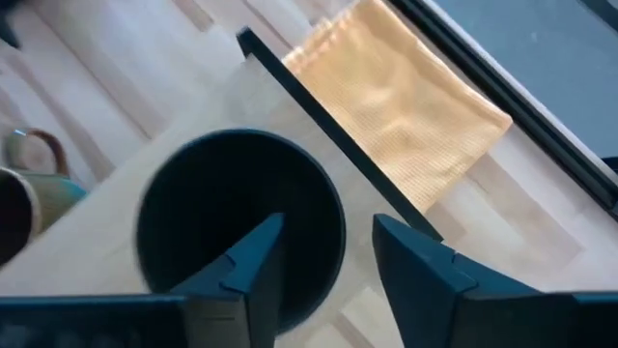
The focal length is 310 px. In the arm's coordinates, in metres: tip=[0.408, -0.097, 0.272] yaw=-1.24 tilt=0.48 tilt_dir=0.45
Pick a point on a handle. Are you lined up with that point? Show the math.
Handle: pixel (15, 139)
Going straight down, the gripper lands at: (332, 217)
Offset right in the picture ~ -0.332 m
Offset up in the picture ~ 0.081 m
Picture right, in the arm's axes = (cos(yaw), sin(yaw)) = (cos(-1.24), sin(-1.24)) = (0.325, -0.946)
Picture up, in the arm's axes = (-sin(yaw), cos(yaw)) = (0.946, 0.325)
Move = offset right * picture right + offset up * picture up = -0.332 * (0.325, -0.946) + 0.081 * (0.946, 0.325) = (-0.031, 0.340) m
Goal = tip + move = (0.408, -0.097) + (-0.031, 0.340) = (0.377, 0.243) m
Distance to move = sqrt((-0.031)**2 + 0.340**2) = 0.341 m
Lined up (within 0.02 m)? 0.341 >= 0.02, so no
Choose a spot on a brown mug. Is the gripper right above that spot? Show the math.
Brown mug: pixel (40, 194)
Going straight down, the gripper lands at: (332, 217)
Offset right in the picture ~ -0.266 m
Offset up in the picture ~ 0.022 m
Picture right, in the arm's axes = (cos(yaw), sin(yaw)) = (cos(-1.24), sin(-1.24)) = (0.325, -0.946)
Picture up, in the arm's axes = (-sin(yaw), cos(yaw)) = (0.946, 0.325)
Move = offset right * picture right + offset up * picture up = -0.266 * (0.325, -0.946) + 0.022 * (0.946, 0.325) = (-0.066, 0.259) m
Goal = tip + move = (0.408, -0.097) + (-0.066, 0.259) = (0.342, 0.162) m
Distance to move = sqrt((-0.066)**2 + 0.259**2) = 0.267 m
Lined up (within 0.02 m)? 0.267 >= 0.02, so no
